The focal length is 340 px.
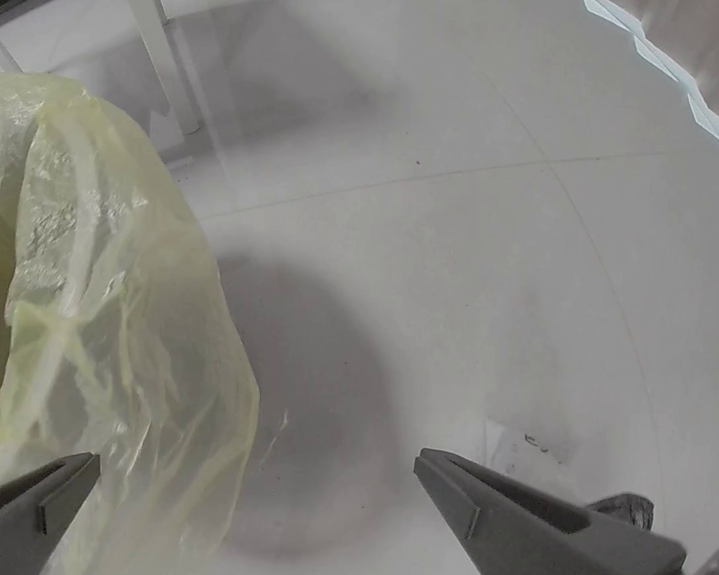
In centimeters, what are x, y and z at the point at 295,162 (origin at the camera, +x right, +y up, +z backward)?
(-7.3, 15.2, -40.1)

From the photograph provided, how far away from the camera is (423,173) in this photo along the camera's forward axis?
1.376 feet

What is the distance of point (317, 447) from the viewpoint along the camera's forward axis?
29.1 centimetres

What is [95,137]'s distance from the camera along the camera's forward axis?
103mm

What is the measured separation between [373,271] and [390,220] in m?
0.065

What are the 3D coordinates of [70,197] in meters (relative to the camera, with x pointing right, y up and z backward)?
(-0.100, 0.033, -0.091)

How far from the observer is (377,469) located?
0.292 metres

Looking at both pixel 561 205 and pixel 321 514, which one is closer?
pixel 321 514

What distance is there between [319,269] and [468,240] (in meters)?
0.170

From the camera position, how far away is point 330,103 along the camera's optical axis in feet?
1.473

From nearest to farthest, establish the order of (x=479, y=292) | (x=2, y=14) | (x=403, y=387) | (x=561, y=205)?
(x=403, y=387)
(x=479, y=292)
(x=561, y=205)
(x=2, y=14)

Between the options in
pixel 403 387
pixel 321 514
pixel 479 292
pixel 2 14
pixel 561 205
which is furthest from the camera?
pixel 2 14

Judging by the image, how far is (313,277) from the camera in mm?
348

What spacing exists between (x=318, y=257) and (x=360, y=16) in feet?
1.694

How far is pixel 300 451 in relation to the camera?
287 millimetres

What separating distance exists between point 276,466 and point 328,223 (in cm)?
25.0

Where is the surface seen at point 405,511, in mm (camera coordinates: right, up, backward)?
(51, -195, -282)

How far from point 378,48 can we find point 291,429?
57.5 centimetres

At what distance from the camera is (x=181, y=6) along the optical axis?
1.777 ft

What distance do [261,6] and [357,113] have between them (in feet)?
1.239

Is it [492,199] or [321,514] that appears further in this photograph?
[492,199]

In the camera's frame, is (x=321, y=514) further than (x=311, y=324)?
No

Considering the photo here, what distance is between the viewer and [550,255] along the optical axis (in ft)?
1.321
